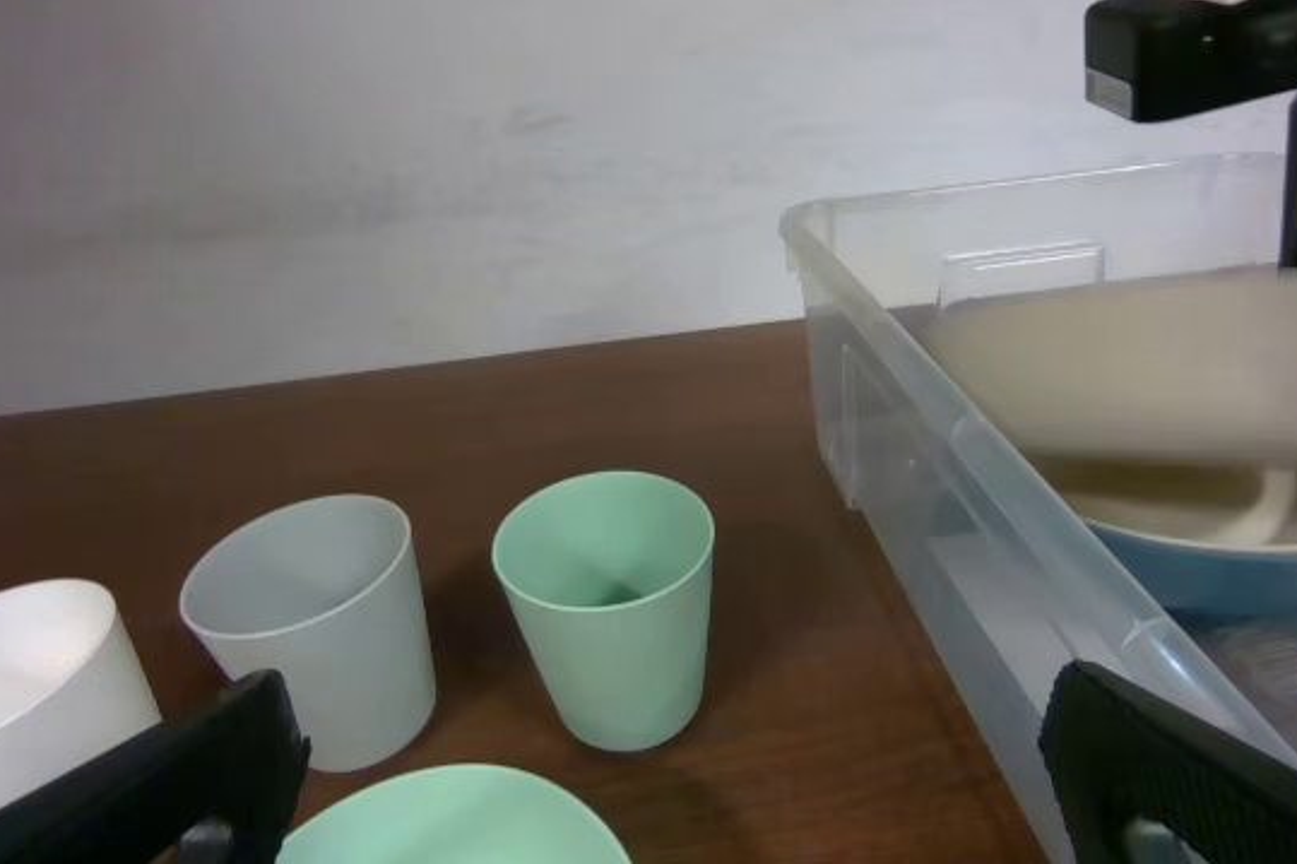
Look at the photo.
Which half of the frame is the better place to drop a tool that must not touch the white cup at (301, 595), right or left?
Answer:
right
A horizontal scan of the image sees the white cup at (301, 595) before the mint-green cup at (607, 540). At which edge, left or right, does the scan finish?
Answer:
right
